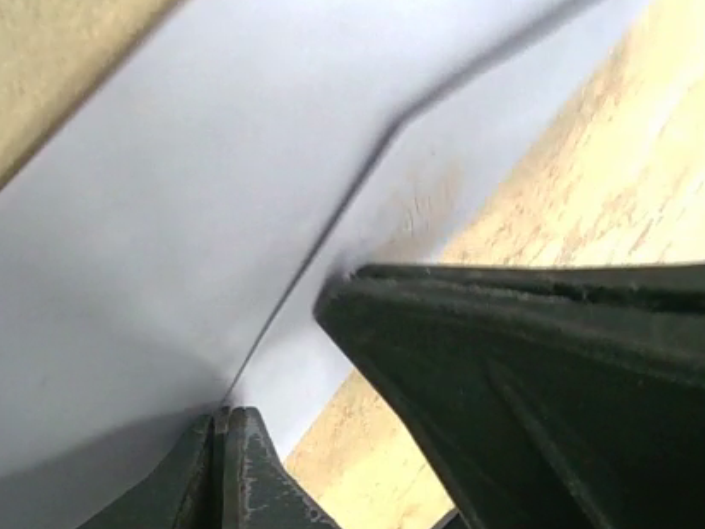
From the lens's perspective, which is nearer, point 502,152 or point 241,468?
point 241,468

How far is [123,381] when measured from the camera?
117 mm

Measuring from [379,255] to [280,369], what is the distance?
3.4cm

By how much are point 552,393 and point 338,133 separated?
2.31 inches

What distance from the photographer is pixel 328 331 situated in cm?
15.3

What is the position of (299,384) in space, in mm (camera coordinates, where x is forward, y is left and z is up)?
(166, 12, -27)

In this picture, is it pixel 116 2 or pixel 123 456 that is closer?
pixel 116 2

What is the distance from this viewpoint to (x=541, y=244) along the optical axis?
0.256 metres

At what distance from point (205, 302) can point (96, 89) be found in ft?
0.149

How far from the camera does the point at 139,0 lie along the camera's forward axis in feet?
0.302

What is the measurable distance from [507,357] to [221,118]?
0.064 meters

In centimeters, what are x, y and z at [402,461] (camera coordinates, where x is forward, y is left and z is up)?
(24.8, -1.6, -6.7)

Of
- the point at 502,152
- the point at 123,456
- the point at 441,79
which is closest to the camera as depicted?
the point at 123,456

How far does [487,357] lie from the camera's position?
0.133m

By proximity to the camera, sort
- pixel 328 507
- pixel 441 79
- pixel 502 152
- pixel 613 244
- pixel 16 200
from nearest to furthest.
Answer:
pixel 16 200
pixel 441 79
pixel 502 152
pixel 328 507
pixel 613 244

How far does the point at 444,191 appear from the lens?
17.8cm

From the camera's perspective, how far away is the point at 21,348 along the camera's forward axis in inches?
3.87

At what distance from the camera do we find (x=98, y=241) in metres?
0.101

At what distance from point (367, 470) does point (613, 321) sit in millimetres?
124

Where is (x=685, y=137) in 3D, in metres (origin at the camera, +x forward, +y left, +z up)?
(0.339, -0.143, 0.055)

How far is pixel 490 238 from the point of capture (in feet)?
0.721

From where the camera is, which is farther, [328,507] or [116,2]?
[328,507]
